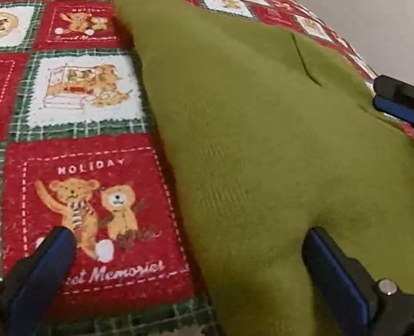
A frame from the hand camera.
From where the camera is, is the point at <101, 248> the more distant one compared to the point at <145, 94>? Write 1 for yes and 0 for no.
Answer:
0
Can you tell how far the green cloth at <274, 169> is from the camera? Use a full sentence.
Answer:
The green cloth at <274, 169> appears at a camera distance of 12.1 centimeters.
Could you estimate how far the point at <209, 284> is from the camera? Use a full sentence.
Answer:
The point at <209, 284> lies at roughly 10.8 centimeters from the camera.
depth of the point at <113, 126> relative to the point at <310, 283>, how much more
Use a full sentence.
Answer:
Along the depth axis, the point at <113, 126> lies beyond the point at <310, 283> by 5.3 centimeters.
